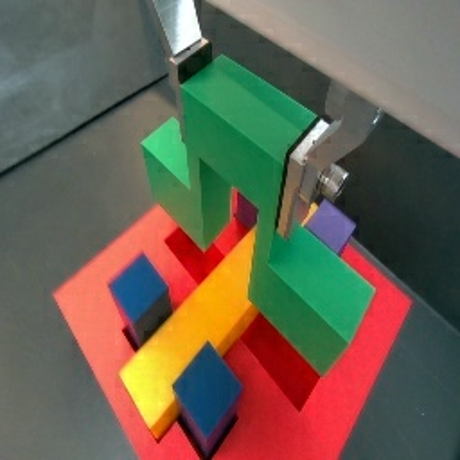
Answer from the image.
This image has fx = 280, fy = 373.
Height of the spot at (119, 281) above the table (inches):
4.3
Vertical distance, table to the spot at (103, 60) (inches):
1.6
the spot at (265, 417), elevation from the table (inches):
2.1
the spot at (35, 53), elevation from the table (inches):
2.7
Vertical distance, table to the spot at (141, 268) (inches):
4.2
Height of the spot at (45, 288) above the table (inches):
0.0
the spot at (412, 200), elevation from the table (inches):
2.8
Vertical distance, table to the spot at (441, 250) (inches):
2.0
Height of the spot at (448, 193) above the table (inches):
3.7
